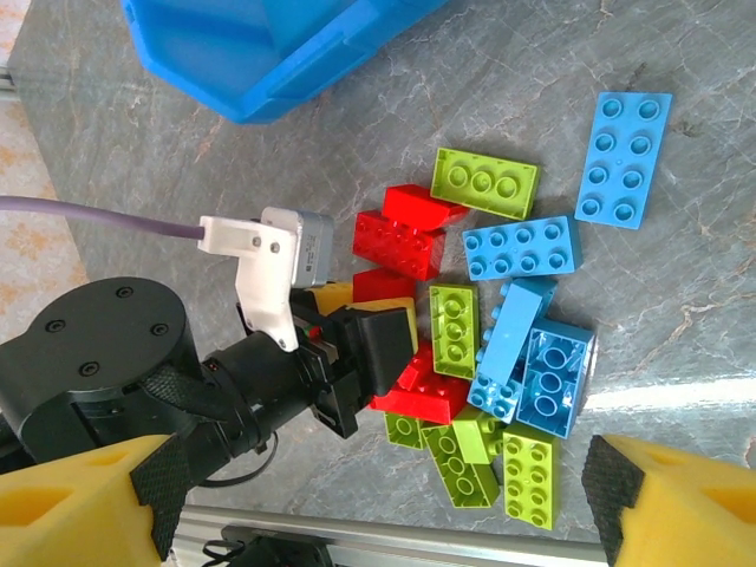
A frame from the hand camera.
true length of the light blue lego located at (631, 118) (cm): 6.3
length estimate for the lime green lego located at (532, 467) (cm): 6.4
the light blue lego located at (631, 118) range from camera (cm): 21.9
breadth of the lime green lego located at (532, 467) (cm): 3.4
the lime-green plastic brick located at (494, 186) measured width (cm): 3.0
